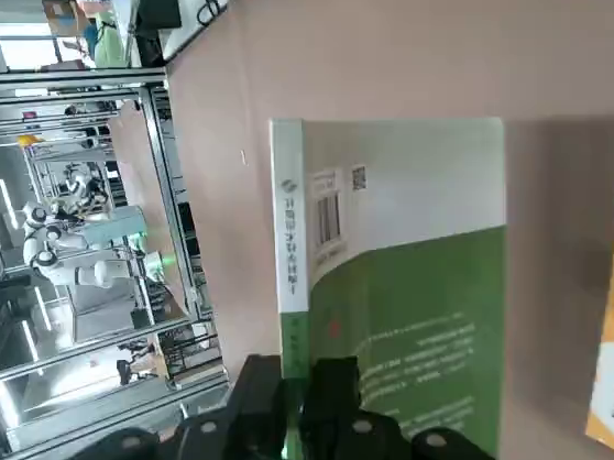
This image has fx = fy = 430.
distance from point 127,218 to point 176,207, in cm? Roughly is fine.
My estimate is 84cm.
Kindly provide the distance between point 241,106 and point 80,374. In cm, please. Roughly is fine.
Straight line: 628cm.
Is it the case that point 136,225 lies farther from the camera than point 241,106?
Yep.
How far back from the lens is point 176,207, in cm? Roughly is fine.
Its depth is about 212cm.
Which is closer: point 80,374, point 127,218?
I'd say point 127,218.
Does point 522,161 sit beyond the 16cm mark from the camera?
Yep.
